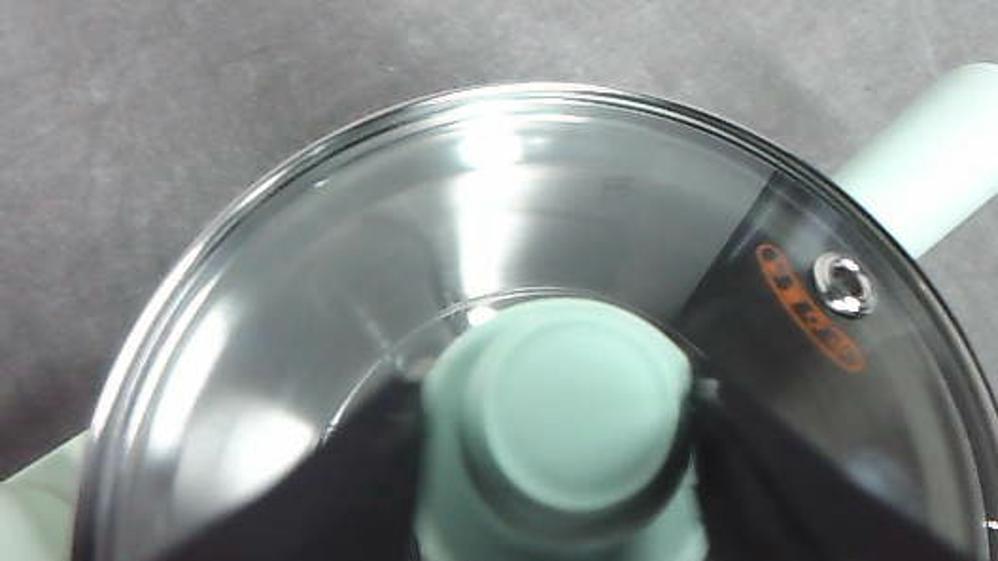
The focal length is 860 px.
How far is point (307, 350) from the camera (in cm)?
17.4
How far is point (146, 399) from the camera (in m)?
0.15
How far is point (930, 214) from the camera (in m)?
0.21
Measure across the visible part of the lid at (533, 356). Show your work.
Real span ≈ 15.7 cm
Edge pixels: (132, 335), (981, 380)
Apparent span = √((981 − 132)² + (380 − 335)²) = 850 px
